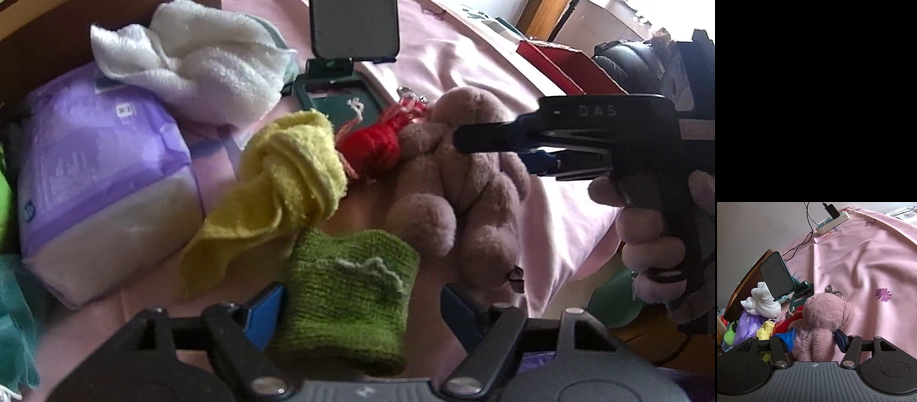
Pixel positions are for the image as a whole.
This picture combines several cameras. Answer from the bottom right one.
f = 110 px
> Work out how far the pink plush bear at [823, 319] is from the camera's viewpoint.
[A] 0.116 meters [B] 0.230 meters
[A]
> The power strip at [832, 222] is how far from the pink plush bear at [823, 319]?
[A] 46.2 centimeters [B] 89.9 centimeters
[A]
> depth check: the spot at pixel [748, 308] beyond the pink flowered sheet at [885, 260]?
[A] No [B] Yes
[B]
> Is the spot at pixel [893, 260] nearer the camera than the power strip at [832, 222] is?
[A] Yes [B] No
[A]
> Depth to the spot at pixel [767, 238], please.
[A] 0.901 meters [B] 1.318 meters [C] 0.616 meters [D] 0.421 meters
[C]
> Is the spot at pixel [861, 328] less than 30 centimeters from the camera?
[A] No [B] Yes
[B]
